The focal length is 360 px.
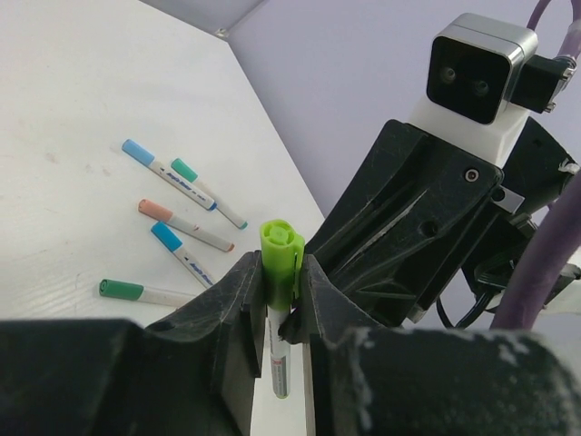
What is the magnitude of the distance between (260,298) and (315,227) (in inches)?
23.41

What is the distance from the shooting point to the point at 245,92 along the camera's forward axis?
696 mm

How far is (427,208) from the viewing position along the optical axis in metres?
0.17

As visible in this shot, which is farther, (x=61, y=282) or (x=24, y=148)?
(x=24, y=148)

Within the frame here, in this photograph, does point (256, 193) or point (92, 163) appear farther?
point (256, 193)

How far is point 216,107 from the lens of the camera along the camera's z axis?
1.842ft

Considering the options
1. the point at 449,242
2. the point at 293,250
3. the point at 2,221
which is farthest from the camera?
the point at 2,221

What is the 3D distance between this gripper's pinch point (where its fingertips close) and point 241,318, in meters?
0.07

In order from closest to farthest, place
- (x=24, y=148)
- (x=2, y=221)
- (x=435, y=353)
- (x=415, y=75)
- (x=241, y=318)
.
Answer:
(x=435, y=353) → (x=241, y=318) → (x=2, y=221) → (x=24, y=148) → (x=415, y=75)

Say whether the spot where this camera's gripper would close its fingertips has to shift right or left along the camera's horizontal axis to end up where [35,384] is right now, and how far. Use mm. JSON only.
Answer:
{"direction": "left", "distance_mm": 18}

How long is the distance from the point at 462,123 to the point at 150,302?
26.5cm

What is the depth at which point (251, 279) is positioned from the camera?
109 mm

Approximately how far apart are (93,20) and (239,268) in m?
0.43

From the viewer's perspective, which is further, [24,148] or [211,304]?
[24,148]

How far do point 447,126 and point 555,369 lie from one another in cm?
17.6

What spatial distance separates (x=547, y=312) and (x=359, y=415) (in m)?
0.33

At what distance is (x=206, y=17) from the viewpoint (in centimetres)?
70.5

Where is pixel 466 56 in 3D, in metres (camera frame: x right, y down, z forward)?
(0.081, -0.078, 0.166)

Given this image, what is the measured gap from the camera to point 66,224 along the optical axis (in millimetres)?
265

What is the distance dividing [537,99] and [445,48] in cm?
5.0

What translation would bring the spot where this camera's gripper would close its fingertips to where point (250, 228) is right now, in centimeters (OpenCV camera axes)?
(-5.6, -0.7, 33.4)

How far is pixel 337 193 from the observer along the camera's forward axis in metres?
0.79

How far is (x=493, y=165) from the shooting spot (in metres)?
0.16

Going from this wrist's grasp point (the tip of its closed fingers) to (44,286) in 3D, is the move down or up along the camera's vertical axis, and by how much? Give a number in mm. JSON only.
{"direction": "down", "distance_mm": 27}

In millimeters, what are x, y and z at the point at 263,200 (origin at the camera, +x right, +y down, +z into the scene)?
(-48, -33, 555)

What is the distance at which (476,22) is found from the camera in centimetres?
17.0

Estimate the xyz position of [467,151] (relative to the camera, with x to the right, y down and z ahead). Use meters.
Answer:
(0.090, -0.037, 0.184)
